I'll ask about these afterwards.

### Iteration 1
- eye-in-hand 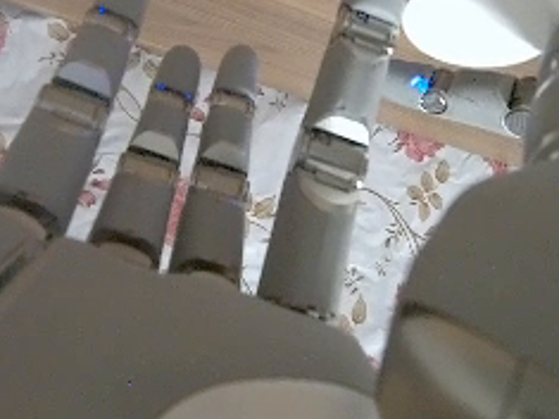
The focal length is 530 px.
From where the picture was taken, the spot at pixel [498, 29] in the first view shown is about 14.3 cm away.

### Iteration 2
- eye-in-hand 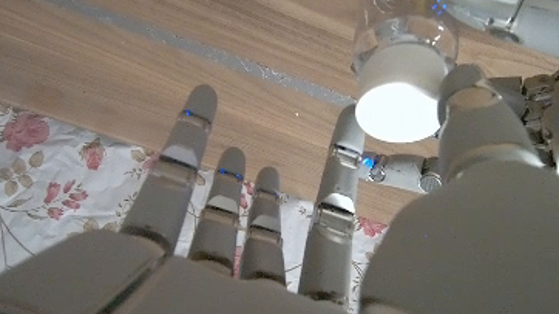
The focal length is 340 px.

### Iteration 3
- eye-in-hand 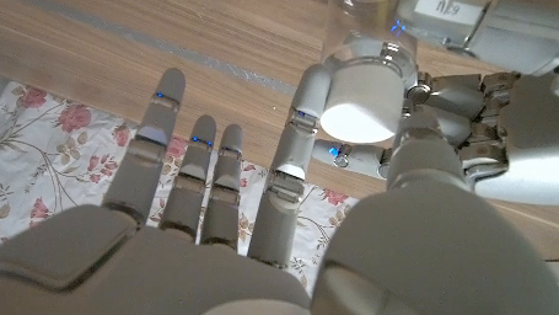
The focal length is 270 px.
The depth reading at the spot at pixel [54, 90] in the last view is 49.4 cm.

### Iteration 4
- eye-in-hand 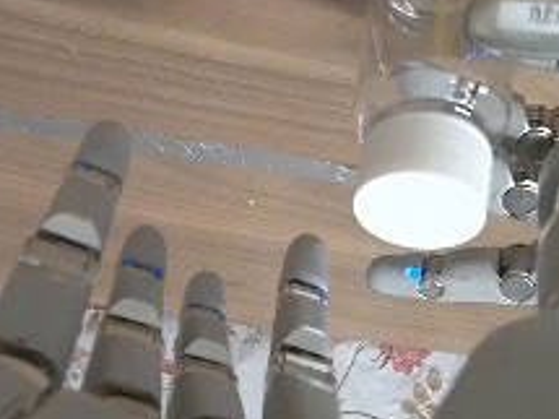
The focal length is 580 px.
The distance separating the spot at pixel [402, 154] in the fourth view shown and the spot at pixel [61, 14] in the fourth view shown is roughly 21.2 cm.
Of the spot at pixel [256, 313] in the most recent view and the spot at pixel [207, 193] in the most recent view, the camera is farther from the spot at pixel [256, 313] in the most recent view.
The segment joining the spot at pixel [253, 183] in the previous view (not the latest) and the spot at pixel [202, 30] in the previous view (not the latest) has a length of 33.0 cm.
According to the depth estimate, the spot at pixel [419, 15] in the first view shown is 14.7 cm from the camera.
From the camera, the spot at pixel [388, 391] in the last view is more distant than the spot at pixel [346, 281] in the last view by 9.3 cm.
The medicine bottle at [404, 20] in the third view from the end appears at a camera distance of 16.4 cm.
